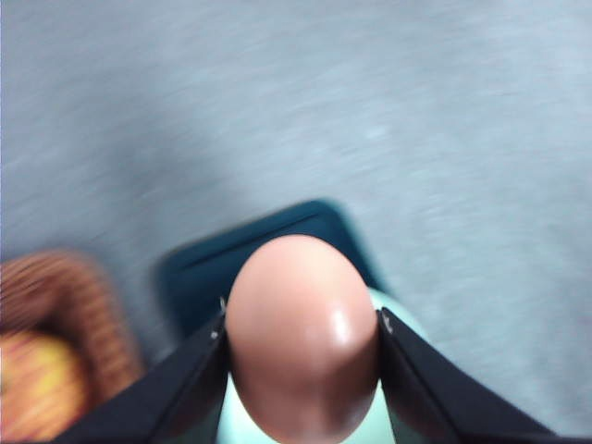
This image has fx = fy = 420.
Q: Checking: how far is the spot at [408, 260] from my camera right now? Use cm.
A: 37.8 cm
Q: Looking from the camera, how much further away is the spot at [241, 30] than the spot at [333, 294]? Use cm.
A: 33.5 cm
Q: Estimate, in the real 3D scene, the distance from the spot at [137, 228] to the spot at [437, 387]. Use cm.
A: 29.6 cm
